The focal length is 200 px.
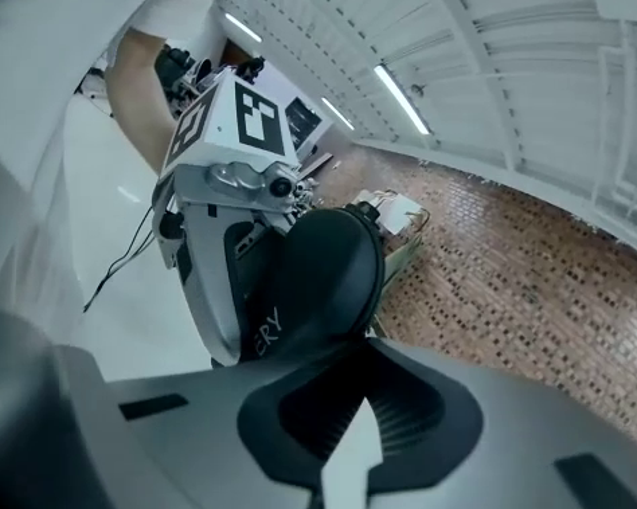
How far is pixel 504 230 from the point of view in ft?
5.157

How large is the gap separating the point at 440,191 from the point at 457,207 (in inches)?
18.79

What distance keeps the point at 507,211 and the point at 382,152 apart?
11.681 feet

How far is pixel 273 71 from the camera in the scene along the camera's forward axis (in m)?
4.661

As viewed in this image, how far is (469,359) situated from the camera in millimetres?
1415

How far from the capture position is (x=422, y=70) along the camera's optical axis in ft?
5.762

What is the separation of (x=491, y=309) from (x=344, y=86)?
5108 mm

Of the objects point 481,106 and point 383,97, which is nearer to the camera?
point 481,106

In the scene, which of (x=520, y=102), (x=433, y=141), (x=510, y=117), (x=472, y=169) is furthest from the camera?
(x=433, y=141)

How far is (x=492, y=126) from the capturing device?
1.599 meters

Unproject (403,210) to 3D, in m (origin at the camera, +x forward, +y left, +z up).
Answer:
(2.316, -1.045, 0.551)

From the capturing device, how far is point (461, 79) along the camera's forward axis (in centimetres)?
141.1

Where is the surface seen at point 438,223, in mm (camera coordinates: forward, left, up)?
(2332, -1566, 400)

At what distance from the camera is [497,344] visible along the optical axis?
1261mm

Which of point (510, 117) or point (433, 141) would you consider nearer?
point (510, 117)

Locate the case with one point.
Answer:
(312, 277)

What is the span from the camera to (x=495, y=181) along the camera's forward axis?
1.833m

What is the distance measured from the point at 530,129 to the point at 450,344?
7.977 feet
